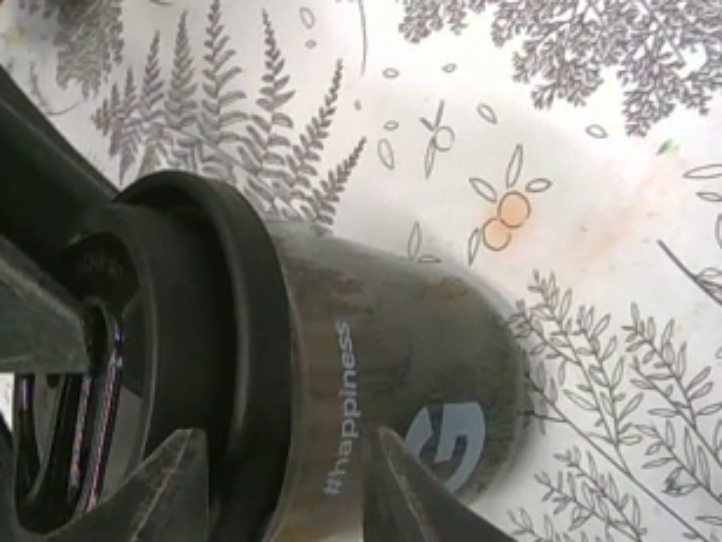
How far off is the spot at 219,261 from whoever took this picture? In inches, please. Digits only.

6.7

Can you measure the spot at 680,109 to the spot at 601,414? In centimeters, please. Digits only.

7.2

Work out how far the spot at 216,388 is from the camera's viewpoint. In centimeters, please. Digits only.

16.0

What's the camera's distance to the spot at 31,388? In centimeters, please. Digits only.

19.5

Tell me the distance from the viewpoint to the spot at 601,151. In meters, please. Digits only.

0.229

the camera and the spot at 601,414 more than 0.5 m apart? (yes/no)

no

